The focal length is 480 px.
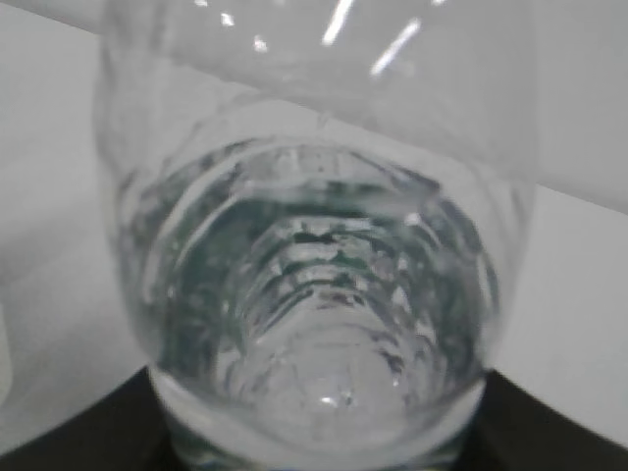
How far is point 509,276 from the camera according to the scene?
385 mm

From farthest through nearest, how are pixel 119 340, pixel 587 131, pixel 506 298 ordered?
pixel 587 131, pixel 506 298, pixel 119 340

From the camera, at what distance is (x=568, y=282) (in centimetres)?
39.1

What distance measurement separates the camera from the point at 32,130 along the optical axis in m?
0.448

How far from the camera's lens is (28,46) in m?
0.597

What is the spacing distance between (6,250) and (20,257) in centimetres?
1.2

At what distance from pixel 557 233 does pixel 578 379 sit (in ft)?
0.546

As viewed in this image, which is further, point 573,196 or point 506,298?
point 573,196

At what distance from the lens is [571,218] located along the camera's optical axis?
46.7 centimetres

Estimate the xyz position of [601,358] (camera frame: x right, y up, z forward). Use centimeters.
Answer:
(19.5, -9.6, 33.1)

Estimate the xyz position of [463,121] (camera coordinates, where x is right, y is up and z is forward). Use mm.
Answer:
(144, 94, 472)

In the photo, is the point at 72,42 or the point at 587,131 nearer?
the point at 587,131

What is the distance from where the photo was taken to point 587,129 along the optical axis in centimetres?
46.7

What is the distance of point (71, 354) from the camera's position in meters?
0.276

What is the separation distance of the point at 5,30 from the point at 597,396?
2.459 ft

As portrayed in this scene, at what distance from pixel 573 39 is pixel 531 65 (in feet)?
0.126

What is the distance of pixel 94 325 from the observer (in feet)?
0.964

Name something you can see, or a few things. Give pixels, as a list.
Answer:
- bottle (314, 255)
